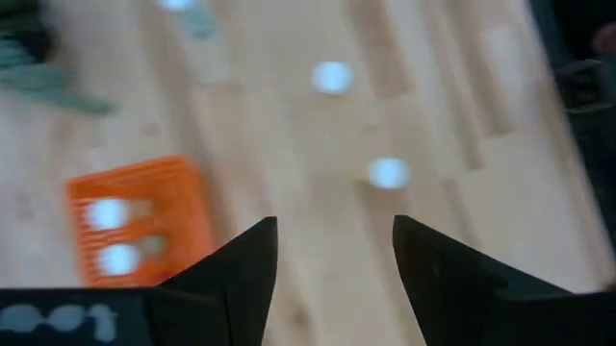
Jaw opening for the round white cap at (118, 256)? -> 0.03 m
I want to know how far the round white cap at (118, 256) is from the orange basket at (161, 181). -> 0.09 m
